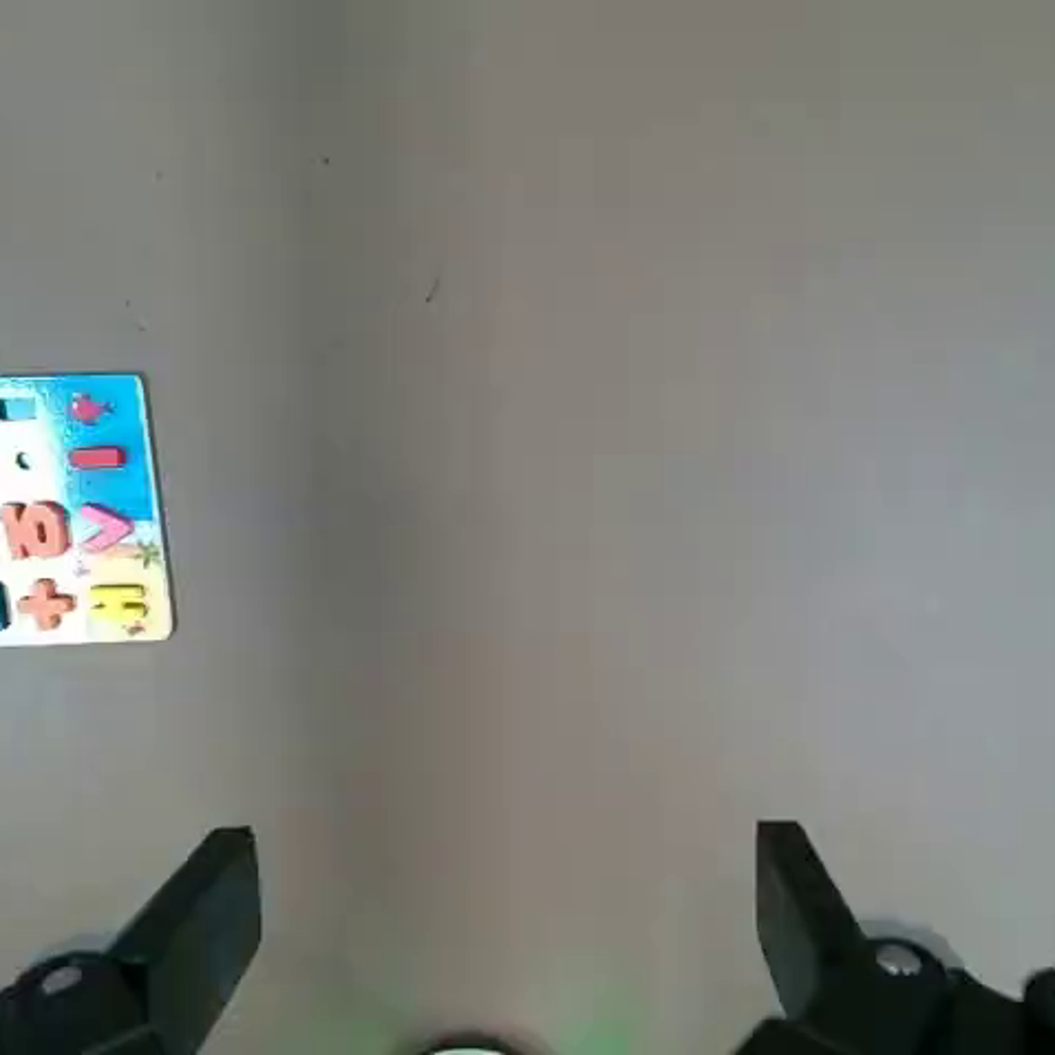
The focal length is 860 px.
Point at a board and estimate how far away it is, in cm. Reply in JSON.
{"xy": [7, 508], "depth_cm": 55.5}
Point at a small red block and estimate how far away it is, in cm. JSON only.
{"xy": [109, 457], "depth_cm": 54.9}
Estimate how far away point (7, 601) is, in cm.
56.8
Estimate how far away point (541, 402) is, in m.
0.552
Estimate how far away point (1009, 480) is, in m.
0.564
